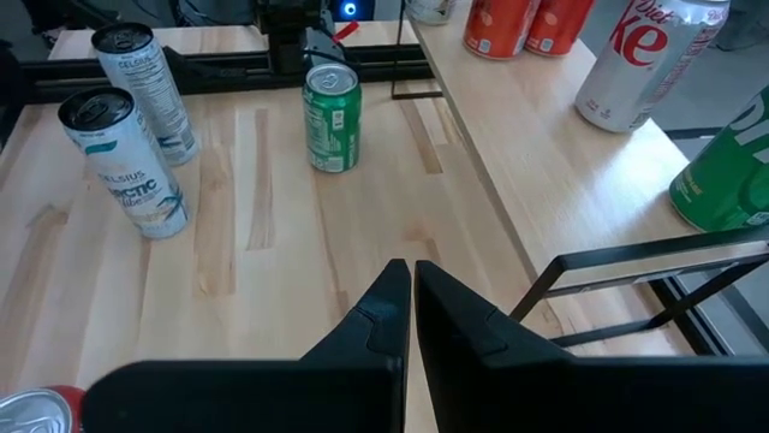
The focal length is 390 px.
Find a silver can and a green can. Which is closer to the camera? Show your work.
Silver can: pixel (666, 30), depth ≈ 28.2 cm
Green can: pixel (332, 88), depth ≈ 40.8 cm
Compare the depths: 28.2 < 40.8
Closer to the camera: silver can
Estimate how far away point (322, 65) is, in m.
0.428
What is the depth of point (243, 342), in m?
0.364
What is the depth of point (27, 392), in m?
0.229
